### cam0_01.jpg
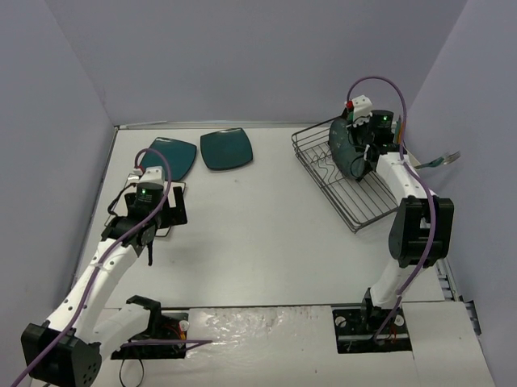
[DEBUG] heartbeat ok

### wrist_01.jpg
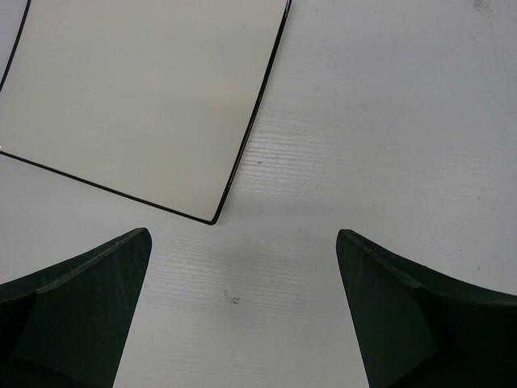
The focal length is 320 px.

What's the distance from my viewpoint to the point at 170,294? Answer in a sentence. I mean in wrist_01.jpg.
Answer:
The distance between the lens and the point at 170,294 is 29.4 centimetres.
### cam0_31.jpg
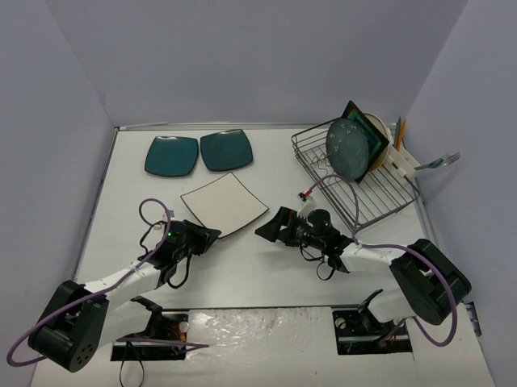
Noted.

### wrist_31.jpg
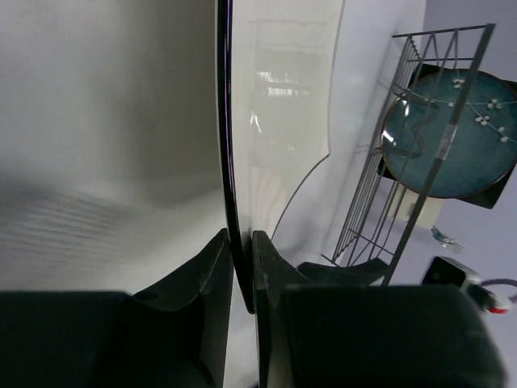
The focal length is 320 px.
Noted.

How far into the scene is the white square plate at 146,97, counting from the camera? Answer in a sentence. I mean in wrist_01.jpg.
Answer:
The camera's distance to the white square plate at 146,97 comes out to 28.5 centimetres.
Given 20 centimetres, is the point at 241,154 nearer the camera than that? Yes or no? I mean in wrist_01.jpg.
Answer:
no
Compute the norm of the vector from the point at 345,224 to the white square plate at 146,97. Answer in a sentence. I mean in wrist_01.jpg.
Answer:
The vector from the point at 345,224 to the white square plate at 146,97 has a length of 21.7 centimetres.
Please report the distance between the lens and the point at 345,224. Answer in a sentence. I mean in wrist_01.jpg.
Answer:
The distance from the camera to the point at 345,224 is 29.3 centimetres.
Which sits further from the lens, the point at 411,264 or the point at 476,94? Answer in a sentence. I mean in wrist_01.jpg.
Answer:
For the point at 476,94 versus the point at 411,264, the deeper object is the point at 476,94.
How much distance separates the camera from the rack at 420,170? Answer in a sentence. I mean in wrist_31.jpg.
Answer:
Seen from the camera, the rack at 420,170 lies at a depth of 54.4 centimetres.
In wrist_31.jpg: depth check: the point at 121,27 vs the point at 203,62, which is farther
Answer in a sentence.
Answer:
Of the point at 121,27 and the point at 203,62, the one with the larger depth is the point at 203,62.
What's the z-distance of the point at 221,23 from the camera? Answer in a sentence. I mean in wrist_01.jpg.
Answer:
The point at 221,23 appears at a camera distance of 28.3 centimetres.
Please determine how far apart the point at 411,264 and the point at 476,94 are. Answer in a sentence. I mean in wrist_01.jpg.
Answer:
A string stretched from the point at 411,264 to the point at 476,94 would measure 27.5 centimetres.
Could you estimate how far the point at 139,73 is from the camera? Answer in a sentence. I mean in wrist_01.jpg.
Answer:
From the lens, the point at 139,73 is about 28.4 centimetres away.
